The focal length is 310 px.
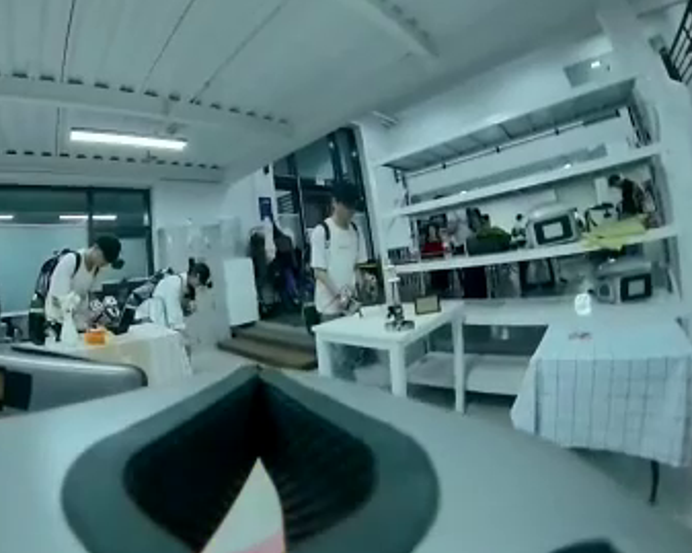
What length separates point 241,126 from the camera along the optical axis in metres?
2.93

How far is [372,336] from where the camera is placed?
1.57 metres

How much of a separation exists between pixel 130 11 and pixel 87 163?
9.032 ft

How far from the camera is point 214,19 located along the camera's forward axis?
1528 millimetres

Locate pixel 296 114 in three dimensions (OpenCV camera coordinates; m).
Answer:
(-0.511, -1.875, 3.248)

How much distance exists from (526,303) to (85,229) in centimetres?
505.9

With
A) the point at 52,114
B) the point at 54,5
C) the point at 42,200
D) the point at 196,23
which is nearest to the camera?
the point at 54,5

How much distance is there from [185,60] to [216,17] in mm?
535

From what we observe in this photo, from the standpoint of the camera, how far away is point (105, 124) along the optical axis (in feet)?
7.72

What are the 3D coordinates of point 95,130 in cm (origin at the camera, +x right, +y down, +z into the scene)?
(-212.4, -122.9, 190.3)

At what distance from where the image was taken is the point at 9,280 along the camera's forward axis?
2521mm

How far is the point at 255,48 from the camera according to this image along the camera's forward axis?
1958 mm

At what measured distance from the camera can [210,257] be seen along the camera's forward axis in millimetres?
4208

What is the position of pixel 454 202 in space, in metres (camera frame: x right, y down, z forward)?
(0.730, -0.467, 2.034)

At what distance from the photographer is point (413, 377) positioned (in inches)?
94.07

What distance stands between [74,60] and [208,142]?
212.3cm

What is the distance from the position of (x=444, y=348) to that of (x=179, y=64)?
3.33 m

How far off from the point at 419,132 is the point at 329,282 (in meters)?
6.43

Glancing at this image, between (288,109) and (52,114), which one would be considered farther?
(288,109)

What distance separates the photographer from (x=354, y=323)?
1.84 metres

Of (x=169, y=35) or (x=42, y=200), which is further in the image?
(x=42, y=200)

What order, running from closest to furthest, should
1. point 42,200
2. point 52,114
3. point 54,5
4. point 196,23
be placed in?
point 54,5, point 196,23, point 52,114, point 42,200

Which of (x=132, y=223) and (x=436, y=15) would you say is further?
(x=132, y=223)
